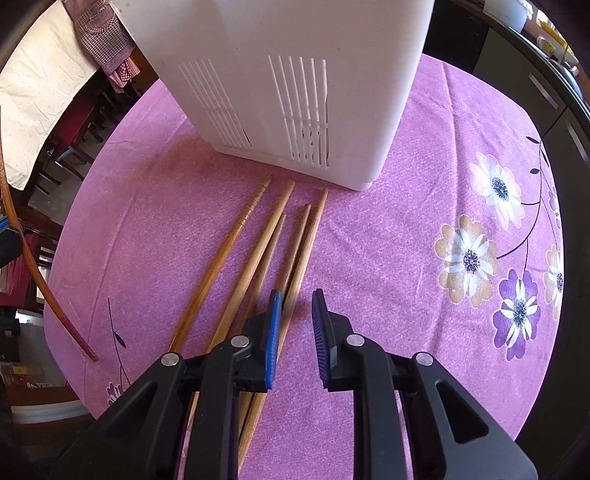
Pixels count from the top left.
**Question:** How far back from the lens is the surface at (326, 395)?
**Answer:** 115 mm.

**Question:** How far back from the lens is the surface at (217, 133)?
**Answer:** 138 mm.

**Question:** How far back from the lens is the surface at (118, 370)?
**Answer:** 133 mm.

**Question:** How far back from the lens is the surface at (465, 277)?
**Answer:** 121 mm.

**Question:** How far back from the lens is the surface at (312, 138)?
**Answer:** 109 mm.

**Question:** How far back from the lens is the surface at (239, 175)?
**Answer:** 164 mm.

